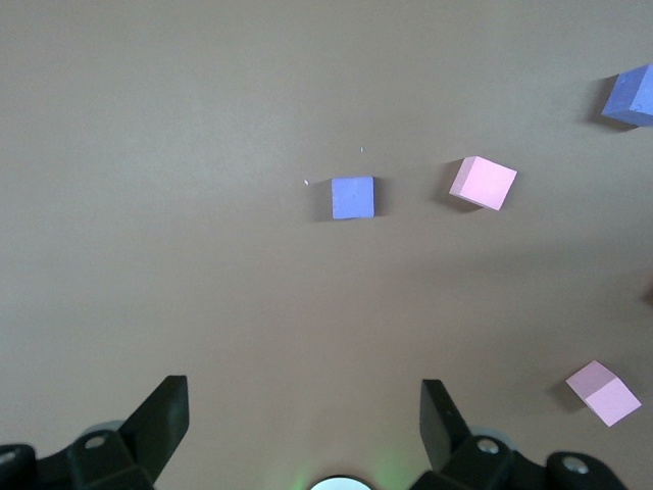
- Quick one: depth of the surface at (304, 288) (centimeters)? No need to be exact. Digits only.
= 66
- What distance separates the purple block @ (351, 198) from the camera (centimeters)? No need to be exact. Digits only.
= 56
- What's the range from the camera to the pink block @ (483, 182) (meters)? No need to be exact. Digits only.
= 0.56
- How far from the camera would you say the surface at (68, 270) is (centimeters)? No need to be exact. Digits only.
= 67
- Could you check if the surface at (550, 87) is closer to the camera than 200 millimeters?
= no
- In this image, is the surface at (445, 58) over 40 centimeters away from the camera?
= yes
